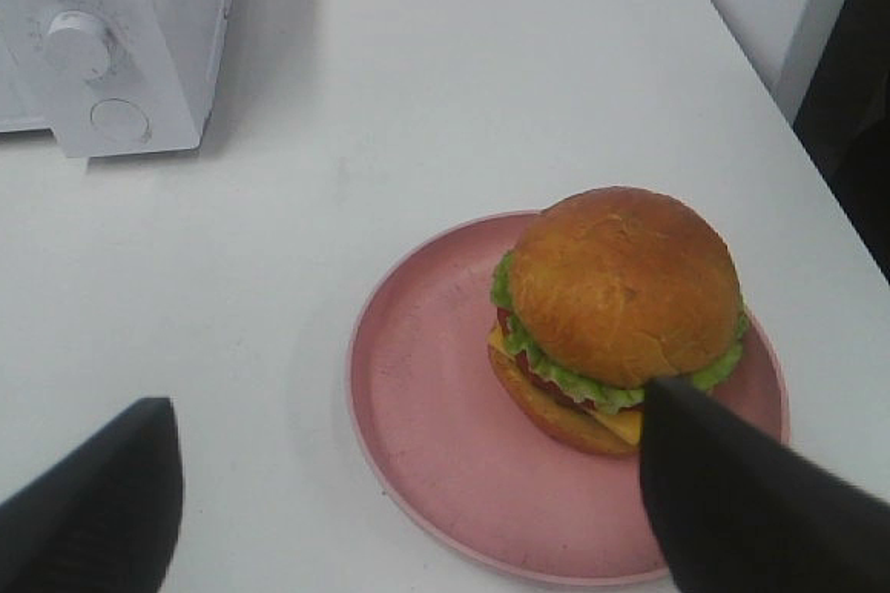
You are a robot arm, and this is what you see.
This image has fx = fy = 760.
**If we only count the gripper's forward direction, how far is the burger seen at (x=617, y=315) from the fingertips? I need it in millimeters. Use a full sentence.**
The approach-axis offset between the TCP and the burger seen at (x=617, y=315) is 191 mm.

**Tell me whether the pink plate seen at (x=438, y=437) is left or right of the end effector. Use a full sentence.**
To reach the pink plate seen at (x=438, y=437), the hand has to go right.

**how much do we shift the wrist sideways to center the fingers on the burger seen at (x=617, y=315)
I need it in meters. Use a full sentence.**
The horizontal offset in the image from the tool tip to the burger seen at (x=617, y=315) is 0.090 m right.

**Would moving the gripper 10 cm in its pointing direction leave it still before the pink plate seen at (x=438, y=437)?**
Yep.

